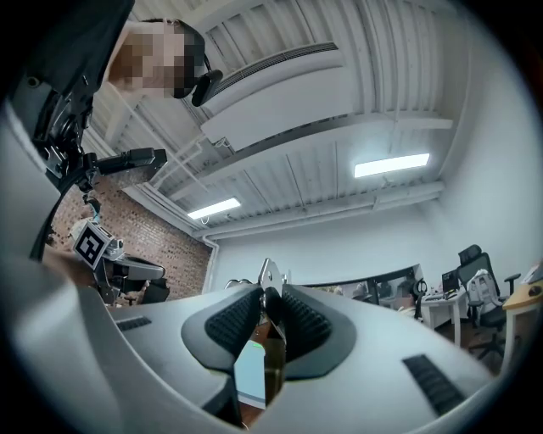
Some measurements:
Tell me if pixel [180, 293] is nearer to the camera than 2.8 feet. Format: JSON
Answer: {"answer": false}
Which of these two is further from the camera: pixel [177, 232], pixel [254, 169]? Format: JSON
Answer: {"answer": "pixel [177, 232]"}
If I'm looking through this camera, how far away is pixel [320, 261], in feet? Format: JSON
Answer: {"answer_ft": 7.0}
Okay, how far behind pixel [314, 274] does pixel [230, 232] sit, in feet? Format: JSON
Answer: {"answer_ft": 2.1}
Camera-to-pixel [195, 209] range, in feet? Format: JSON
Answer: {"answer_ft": 6.3}
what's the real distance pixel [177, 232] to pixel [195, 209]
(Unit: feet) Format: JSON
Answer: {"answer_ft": 3.7}
